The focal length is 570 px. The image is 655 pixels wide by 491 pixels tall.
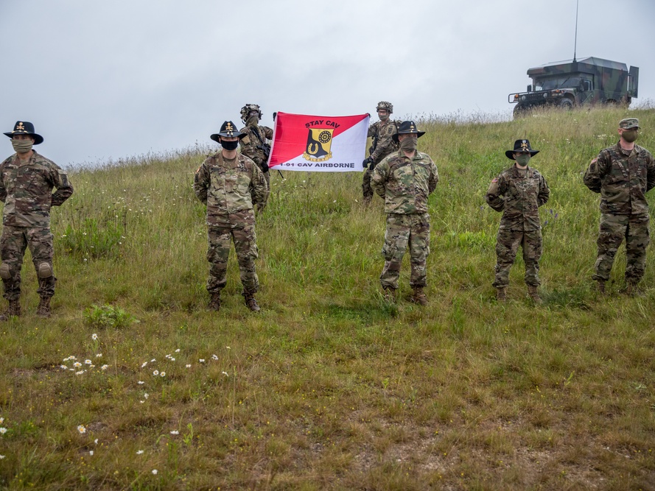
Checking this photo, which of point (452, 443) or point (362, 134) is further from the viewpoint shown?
point (362, 134)

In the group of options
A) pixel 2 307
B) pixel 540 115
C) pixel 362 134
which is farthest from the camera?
pixel 540 115

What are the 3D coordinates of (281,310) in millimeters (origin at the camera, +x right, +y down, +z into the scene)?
(-587, 832, 7306)

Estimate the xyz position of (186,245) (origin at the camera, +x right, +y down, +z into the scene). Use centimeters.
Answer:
(-225, 0, 907)

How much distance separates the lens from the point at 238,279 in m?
8.13

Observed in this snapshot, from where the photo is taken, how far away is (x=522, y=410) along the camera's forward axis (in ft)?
16.0

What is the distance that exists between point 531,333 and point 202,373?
12.0 feet

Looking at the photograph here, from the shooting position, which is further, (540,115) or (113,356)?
(540,115)

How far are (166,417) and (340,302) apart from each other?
333 cm

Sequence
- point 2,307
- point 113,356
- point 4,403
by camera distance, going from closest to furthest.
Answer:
point 4,403, point 113,356, point 2,307

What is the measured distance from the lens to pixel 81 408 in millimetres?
4553

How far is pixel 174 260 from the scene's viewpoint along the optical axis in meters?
8.53

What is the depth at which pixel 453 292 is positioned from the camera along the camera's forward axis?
780cm

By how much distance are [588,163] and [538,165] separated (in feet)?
3.48

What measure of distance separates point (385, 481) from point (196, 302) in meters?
4.25

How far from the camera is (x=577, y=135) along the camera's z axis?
45.8 feet

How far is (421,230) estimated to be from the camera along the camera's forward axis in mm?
7193

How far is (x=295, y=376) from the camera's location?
5.34 meters

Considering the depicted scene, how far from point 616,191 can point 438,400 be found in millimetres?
4134

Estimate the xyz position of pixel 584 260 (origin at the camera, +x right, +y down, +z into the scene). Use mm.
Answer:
(3859, 221, 8598)

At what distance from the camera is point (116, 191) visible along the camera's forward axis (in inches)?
472

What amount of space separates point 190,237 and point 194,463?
5870 mm

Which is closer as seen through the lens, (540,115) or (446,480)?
(446,480)
